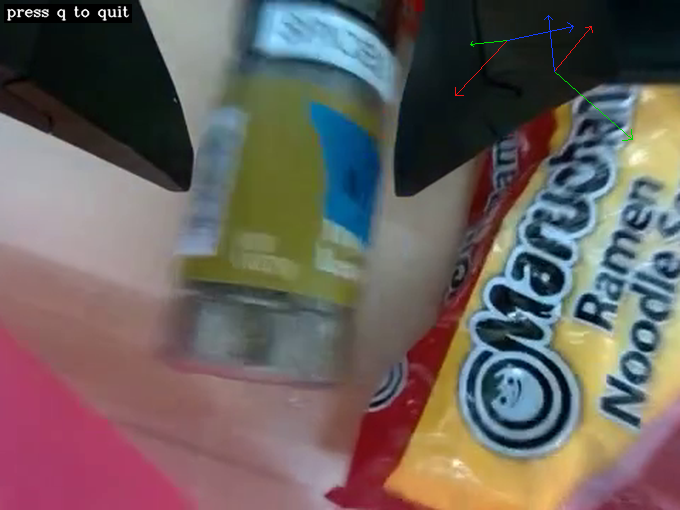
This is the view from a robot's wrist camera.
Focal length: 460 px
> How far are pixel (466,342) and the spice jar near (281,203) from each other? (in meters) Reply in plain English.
The real-world distance between pixel (466,342) and the spice jar near (281,203) is approximately 0.05 m.
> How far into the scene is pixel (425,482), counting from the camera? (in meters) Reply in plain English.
The scene depth at pixel (425,482) is 0.09 m.
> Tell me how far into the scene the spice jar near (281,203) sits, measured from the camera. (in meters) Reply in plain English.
The spice jar near (281,203) has a depth from the camera of 0.10 m.
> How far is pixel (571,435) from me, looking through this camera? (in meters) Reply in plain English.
Pixel (571,435) sits 0.09 m from the camera.
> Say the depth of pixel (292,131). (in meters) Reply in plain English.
Looking through the camera, pixel (292,131) is about 0.10 m away.
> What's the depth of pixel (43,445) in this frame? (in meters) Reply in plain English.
The distance from the camera to pixel (43,445) is 0.12 m.
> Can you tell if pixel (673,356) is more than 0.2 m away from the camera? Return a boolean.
False
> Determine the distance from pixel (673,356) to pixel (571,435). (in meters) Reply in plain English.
The 3D distance between pixel (673,356) and pixel (571,435) comes to 0.03 m.
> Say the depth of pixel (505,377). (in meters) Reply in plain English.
Seen from the camera, pixel (505,377) lies at a depth of 0.09 m.
